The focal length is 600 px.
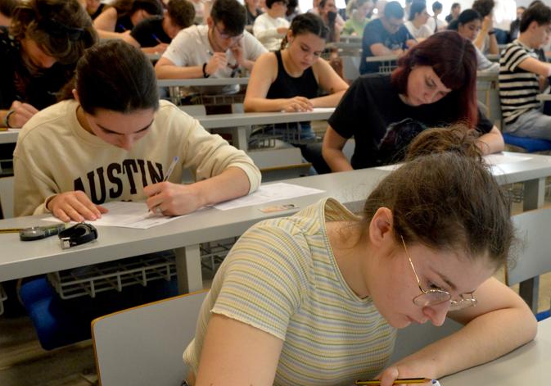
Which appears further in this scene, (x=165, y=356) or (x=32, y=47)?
(x=32, y=47)

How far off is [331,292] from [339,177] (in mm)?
1138

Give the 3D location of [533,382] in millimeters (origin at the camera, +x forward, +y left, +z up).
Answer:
(818, -374, -275)

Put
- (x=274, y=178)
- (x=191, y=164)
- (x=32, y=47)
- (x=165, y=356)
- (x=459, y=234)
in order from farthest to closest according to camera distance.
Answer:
(x=274, y=178)
(x=32, y=47)
(x=191, y=164)
(x=165, y=356)
(x=459, y=234)

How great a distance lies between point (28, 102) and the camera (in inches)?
94.2

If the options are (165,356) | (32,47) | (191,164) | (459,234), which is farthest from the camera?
(32,47)

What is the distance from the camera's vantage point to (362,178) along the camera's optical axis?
6.38 feet

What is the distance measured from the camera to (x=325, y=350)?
0.86 m

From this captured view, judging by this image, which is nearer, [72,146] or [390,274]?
[390,274]

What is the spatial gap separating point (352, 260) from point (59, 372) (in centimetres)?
173

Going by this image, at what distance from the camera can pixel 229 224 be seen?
55.2 inches

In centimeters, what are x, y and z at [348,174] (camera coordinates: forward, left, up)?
(202, -25, 6)

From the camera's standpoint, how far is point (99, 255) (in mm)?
1252

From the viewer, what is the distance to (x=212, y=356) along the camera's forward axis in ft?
2.33

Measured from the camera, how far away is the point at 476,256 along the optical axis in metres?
0.73

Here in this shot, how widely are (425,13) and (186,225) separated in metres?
6.46

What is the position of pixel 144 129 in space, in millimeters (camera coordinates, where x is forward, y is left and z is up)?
(1548, 319, 152)

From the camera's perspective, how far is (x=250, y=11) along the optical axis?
8.17 metres

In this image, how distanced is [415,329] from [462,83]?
122 centimetres

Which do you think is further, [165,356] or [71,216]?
[71,216]

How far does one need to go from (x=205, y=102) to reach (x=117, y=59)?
247 cm

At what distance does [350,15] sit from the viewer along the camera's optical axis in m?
8.76

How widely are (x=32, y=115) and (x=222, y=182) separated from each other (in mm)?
1001
